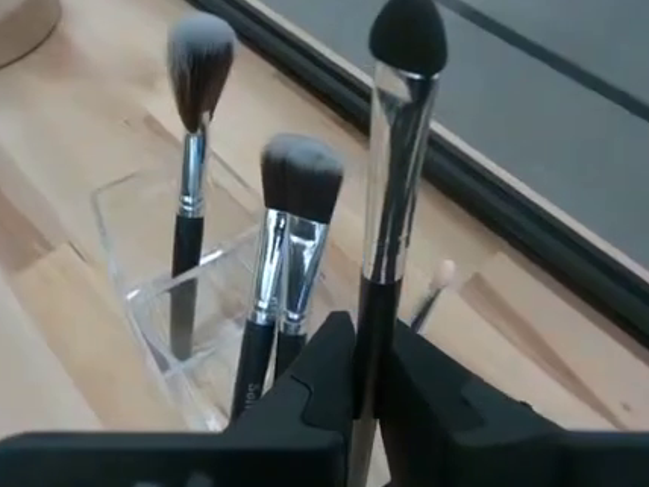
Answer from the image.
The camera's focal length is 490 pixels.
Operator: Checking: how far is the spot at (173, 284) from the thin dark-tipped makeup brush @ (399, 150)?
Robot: As the crow flies, the spot at (173, 284) to the thin dark-tipped makeup brush @ (399, 150) is 167 mm.
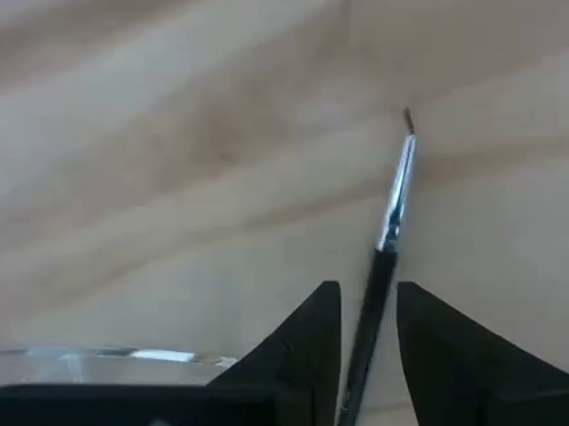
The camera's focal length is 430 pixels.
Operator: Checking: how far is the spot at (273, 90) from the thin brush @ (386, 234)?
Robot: As the crow flies, the spot at (273, 90) to the thin brush @ (386, 234) is 49 mm.
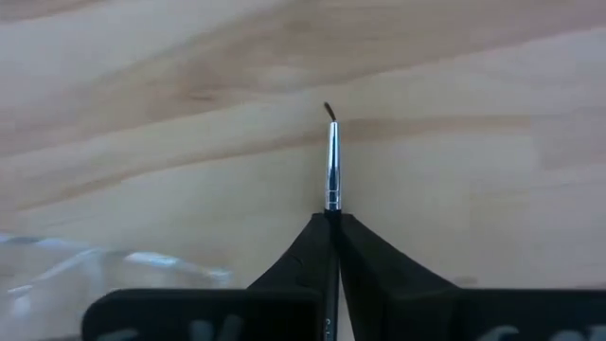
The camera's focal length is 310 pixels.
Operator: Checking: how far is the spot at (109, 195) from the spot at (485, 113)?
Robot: As the crow flies, the spot at (109, 195) to the spot at (485, 113) is 144 mm.
